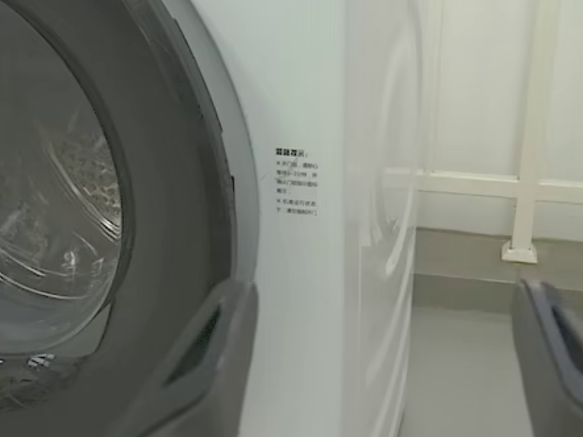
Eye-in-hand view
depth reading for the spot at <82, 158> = 509mm.
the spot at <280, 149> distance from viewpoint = 426mm.
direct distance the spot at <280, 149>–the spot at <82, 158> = 173mm.
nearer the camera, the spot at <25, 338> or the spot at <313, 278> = The spot at <313, 278>.
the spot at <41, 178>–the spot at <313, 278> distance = 246mm.
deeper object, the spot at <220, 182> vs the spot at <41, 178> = The spot at <41, 178>.
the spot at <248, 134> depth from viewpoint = 432mm.
